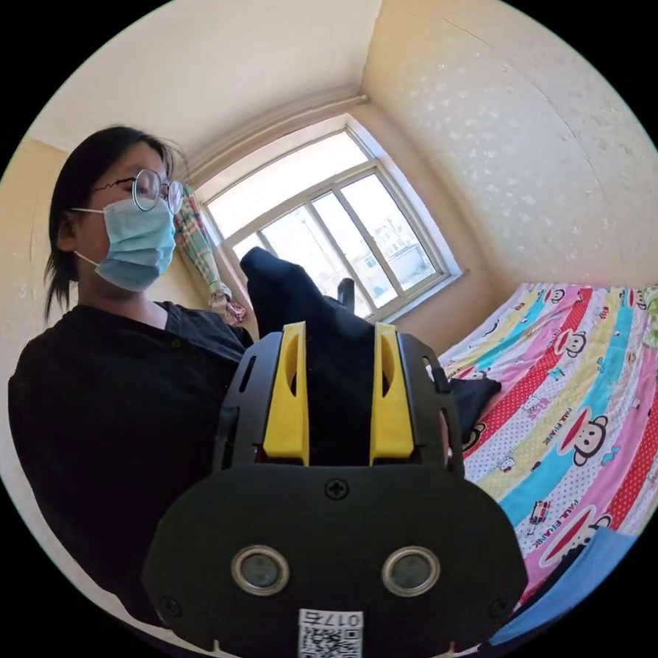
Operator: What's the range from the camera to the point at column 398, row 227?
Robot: Approx. 223.0 centimetres.
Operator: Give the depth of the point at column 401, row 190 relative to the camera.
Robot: Approx. 206.4 centimetres.
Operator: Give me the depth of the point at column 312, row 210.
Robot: Approx. 211.7 centimetres.
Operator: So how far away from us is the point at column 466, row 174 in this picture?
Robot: Approx. 145.5 centimetres.
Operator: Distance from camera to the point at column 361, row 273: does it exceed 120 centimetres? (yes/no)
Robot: Yes.
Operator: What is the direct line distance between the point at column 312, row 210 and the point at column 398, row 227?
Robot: Approx. 104.7 centimetres.
